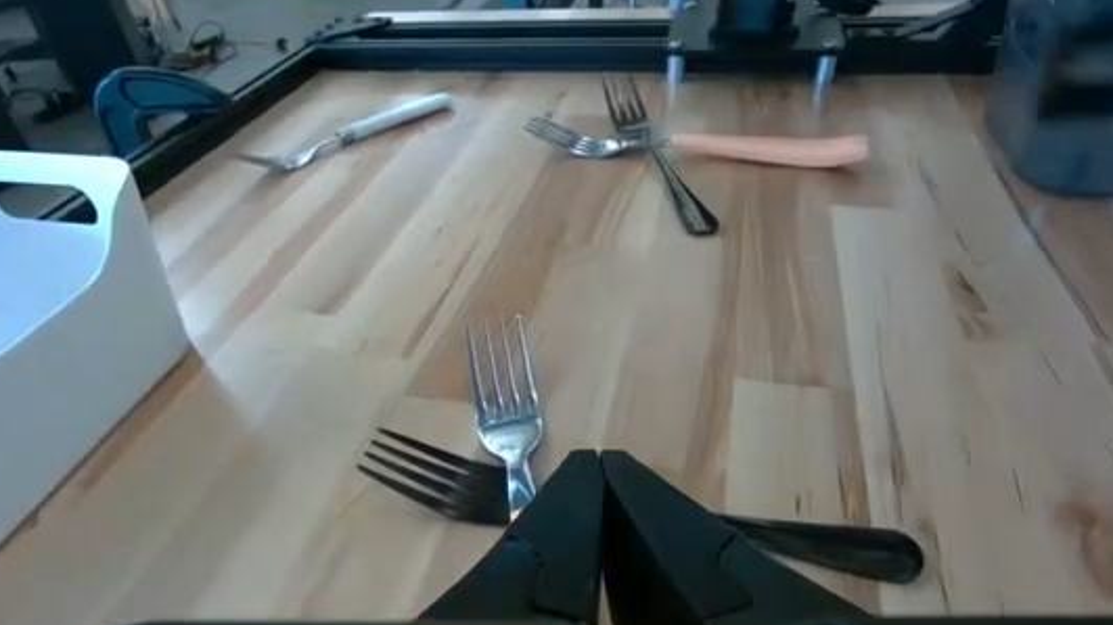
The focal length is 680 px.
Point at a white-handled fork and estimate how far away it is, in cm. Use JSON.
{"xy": [509, 423], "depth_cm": 25.1}
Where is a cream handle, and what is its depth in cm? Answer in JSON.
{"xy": [783, 151], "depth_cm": 39.1}
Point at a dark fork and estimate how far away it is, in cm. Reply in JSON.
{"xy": [448, 483], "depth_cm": 23.3}
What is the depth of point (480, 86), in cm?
53.5
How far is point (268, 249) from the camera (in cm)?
36.8
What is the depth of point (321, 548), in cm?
21.8
